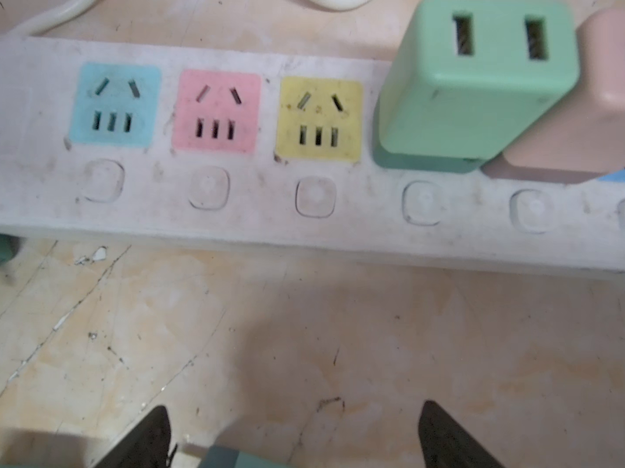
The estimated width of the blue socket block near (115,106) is 1.3in.
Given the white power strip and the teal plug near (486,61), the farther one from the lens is the white power strip.
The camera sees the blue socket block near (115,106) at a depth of 4.8in.
